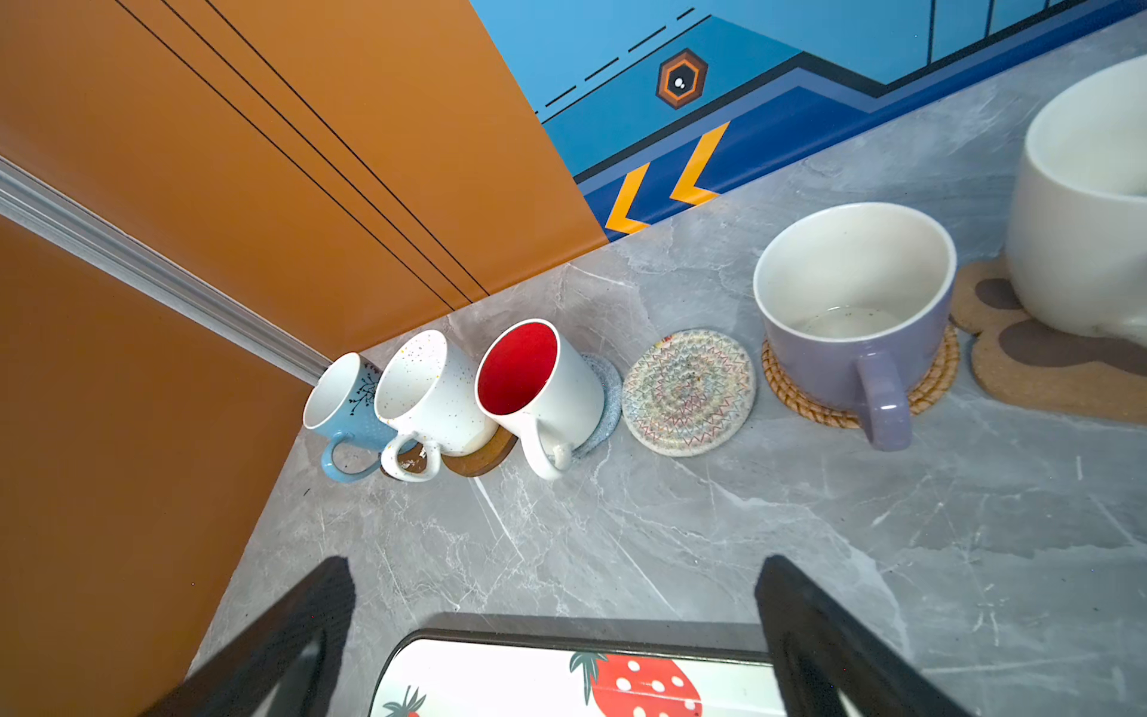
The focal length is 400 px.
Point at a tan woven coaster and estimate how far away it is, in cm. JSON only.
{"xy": [934, 386], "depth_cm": 23.7}
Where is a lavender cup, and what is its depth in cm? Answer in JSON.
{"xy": [854, 275], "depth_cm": 25.1}
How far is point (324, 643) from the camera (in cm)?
8.3
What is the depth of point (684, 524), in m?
0.276
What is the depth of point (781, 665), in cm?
8.5
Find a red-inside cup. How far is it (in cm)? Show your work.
Position in the image: (520, 362)
Opposite edges: (481, 404), (553, 332)
Size in the image = sqrt((553 - 481)^2 + (404 - 332)^2) = 102 px
Actual size ≈ 8.2 cm
Distance from the camera = focal length * actual size / size in the image = 400 * 8.2 / 102 = 32.2 cm
